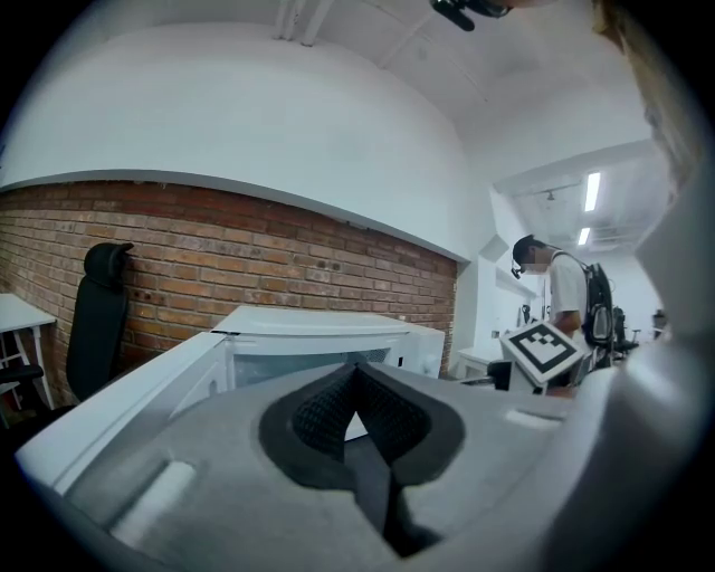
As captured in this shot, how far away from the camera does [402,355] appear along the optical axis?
1.137ft

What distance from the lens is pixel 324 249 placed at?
0.781 metres

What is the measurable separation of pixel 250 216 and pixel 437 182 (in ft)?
3.937

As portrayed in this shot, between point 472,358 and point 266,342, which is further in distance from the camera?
point 472,358

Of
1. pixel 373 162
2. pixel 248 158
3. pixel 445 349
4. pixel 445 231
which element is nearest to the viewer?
pixel 248 158

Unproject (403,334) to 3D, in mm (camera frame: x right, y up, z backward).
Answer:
(98, -110, -350)

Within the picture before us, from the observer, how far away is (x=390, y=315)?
96.9 cm

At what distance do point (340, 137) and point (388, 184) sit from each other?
13.66 inches

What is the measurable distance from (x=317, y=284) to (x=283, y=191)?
0.418 meters

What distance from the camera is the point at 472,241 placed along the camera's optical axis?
124.7 cm

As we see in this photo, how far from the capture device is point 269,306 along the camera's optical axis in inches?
25.82

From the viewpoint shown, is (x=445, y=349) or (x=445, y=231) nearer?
(x=445, y=231)

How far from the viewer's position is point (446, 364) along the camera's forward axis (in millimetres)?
1270

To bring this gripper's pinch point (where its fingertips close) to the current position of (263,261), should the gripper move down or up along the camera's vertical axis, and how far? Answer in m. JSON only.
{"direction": "up", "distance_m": 0.145}

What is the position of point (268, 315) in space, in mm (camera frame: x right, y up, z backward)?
(-194, -69, -337)

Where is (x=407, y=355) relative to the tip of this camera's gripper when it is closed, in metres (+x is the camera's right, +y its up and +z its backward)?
(0.097, -0.102, -0.230)

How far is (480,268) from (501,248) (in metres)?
0.333

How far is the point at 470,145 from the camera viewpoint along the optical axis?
1.322 meters

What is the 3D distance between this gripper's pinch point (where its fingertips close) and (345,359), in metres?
0.435

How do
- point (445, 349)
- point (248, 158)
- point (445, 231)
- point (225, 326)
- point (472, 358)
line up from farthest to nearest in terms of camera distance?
point (445, 349), point (445, 231), point (472, 358), point (248, 158), point (225, 326)

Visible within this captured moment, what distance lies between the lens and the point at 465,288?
1270 mm

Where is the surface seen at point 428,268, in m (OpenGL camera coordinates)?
(0.503, 0.110, -1.157)

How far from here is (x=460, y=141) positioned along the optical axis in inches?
55.73

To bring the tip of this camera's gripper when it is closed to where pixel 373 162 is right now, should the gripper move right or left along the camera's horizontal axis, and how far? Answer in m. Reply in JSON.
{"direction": "right", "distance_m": 0.073}

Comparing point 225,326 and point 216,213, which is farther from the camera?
point 216,213

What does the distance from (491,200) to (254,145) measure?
162.4cm

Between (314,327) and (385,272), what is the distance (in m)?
0.730
